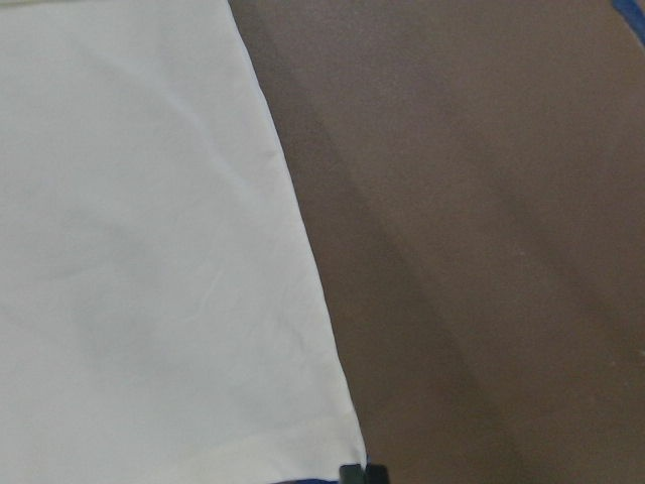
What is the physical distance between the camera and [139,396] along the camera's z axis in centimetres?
19.9

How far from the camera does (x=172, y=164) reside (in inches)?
8.54

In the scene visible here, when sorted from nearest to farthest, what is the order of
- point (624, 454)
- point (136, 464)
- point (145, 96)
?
1. point (624, 454)
2. point (136, 464)
3. point (145, 96)

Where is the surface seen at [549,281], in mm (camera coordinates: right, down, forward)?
(91, 17, 187)

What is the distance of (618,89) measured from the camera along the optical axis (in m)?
0.198

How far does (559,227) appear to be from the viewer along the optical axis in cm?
19.1

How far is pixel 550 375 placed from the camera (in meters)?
0.181

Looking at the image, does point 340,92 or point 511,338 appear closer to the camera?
point 511,338

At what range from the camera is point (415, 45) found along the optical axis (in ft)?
0.700

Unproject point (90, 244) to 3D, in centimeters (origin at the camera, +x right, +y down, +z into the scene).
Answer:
(-10.8, 0.2, 21.5)

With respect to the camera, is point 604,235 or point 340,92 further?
point 340,92

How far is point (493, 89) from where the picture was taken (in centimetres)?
20.5

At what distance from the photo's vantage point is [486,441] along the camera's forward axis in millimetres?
180

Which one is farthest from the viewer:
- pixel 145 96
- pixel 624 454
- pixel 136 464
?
pixel 145 96

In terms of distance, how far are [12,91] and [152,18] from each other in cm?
8.1

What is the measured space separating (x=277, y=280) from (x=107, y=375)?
0.085m

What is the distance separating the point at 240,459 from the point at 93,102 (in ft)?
0.591

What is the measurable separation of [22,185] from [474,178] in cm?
21.1

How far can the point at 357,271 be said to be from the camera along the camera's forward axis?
198 mm

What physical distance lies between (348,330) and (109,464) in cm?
11.5

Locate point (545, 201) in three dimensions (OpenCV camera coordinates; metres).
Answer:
(0.092, -0.016, 0.193)

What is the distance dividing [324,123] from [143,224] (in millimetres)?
94

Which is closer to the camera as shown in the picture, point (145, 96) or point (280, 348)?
point (280, 348)
